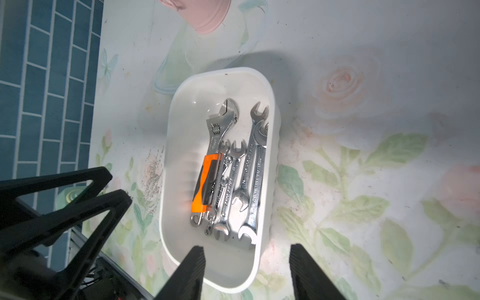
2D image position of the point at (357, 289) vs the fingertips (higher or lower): Lower
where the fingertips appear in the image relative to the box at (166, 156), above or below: Below
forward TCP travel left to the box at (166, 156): 16.3 cm
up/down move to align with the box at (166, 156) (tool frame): Down: 3.0 cm
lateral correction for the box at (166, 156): Left: 11.4 cm
